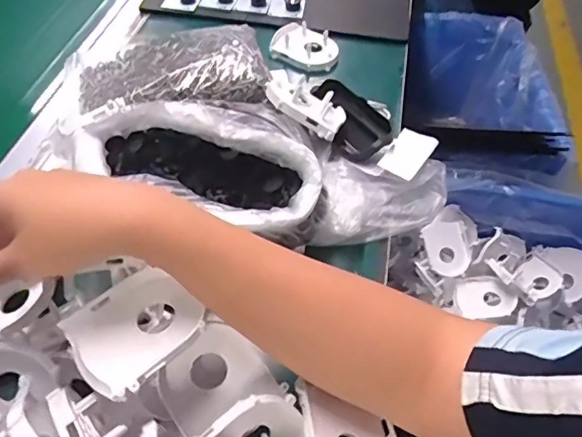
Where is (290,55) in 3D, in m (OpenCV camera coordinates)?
(-0.001, -0.199, 0.617)

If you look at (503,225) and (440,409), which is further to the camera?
(503,225)

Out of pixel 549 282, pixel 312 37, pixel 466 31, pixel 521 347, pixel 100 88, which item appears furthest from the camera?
pixel 466 31

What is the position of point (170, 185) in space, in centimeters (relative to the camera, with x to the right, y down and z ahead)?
(-9.8, -2.7, 40.7)

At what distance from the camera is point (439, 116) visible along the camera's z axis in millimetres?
1132

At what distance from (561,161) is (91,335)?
692mm

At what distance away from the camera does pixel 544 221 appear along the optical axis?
2.373 feet

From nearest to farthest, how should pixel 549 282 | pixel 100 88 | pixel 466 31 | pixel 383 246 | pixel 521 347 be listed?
pixel 521 347 → pixel 383 246 → pixel 100 88 → pixel 549 282 → pixel 466 31

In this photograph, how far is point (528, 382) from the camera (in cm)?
24.5

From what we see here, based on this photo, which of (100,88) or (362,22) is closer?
(100,88)

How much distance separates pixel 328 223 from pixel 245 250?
147 millimetres

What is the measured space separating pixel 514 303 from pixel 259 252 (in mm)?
515

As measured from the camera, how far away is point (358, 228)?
436mm

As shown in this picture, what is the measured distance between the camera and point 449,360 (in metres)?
0.281

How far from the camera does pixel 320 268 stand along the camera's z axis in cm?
31.7

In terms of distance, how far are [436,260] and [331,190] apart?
34.0cm

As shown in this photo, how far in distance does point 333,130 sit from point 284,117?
49mm

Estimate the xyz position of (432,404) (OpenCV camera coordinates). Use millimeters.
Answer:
(81, 107, 287)

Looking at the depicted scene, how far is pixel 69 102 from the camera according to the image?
53.8 centimetres

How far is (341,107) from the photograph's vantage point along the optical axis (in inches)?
20.67

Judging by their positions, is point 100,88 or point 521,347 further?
point 100,88

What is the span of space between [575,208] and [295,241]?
19.48 inches

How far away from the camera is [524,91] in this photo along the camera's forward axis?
0.874 meters
